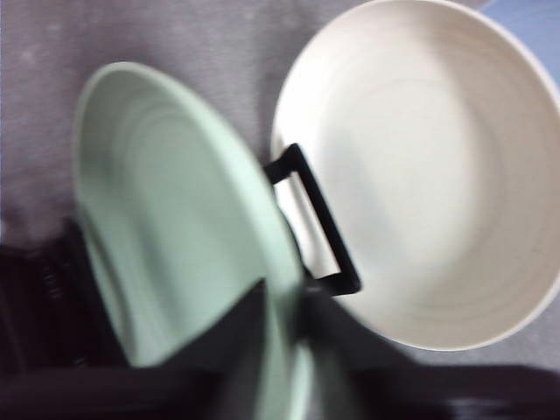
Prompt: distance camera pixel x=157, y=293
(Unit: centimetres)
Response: 23.6 cm

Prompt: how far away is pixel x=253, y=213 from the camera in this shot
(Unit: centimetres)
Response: 12.0 cm

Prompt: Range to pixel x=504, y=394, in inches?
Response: 2.1 in

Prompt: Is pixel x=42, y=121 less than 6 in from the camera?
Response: No

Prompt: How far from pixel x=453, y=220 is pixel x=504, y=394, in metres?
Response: 0.188 m

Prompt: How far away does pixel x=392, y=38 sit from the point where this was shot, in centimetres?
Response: 21.9 cm

